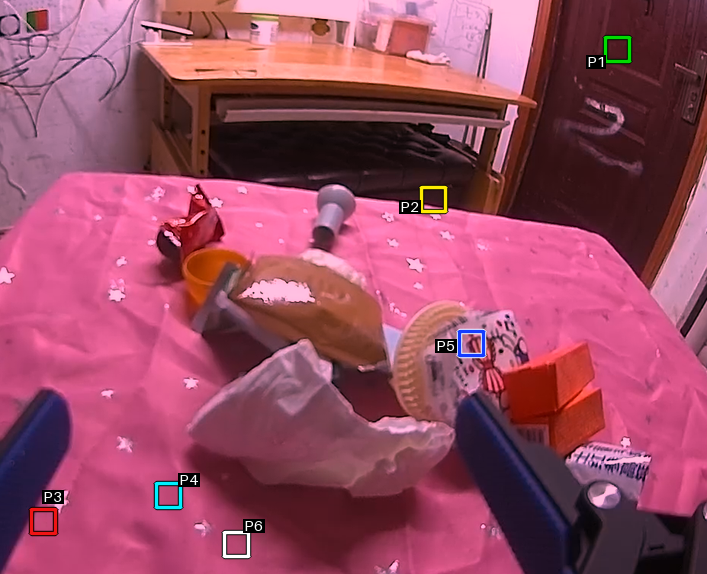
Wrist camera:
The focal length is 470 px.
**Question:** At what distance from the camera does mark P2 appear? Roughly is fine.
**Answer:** About 148 centimetres

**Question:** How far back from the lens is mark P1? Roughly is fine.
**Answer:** About 150 centimetres

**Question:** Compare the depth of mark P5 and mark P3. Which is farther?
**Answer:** Mark P5

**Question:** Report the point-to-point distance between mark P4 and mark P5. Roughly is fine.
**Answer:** About 15 centimetres

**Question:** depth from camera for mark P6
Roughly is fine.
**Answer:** About 16 centimetres

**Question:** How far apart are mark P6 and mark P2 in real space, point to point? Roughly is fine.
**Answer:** About 141 centimetres

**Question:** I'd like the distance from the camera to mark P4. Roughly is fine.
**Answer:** About 17 centimetres

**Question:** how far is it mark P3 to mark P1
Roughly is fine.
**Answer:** About 209 centimetres

